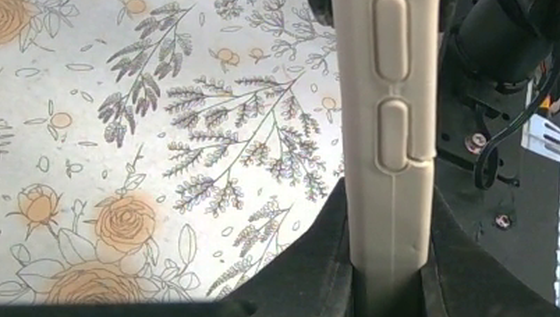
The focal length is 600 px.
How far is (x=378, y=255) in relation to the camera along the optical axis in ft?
0.295

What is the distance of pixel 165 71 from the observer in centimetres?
36.0

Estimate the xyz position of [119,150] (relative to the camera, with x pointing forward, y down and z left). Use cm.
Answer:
(33.0, -0.5, 8.0)

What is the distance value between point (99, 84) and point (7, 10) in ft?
0.214

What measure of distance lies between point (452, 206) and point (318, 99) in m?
0.106

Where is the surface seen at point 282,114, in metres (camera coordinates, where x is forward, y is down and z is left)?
(0.365, -0.027, -0.003)

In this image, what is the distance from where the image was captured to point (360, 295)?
3.79 inches

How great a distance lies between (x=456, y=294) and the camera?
0.078 m

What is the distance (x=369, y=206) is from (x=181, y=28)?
0.315 m

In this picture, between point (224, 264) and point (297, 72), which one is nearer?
point (224, 264)

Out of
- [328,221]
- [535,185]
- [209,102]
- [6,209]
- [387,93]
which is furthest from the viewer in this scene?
[535,185]

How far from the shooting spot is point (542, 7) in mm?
318

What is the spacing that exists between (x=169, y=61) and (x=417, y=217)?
0.978 feet

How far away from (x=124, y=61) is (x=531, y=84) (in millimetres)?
283

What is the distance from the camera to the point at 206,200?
328mm

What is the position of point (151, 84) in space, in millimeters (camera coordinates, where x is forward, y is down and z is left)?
(354, -42, 70)

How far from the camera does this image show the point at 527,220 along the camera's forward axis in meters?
0.365

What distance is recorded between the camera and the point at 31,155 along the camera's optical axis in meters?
0.318

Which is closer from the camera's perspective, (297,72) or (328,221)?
(328,221)

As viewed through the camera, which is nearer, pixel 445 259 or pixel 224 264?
pixel 445 259

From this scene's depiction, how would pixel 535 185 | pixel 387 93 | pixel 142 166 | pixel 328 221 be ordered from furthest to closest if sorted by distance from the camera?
pixel 535 185 > pixel 142 166 > pixel 328 221 > pixel 387 93

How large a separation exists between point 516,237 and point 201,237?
0.618 feet

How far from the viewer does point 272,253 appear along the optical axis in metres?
0.322
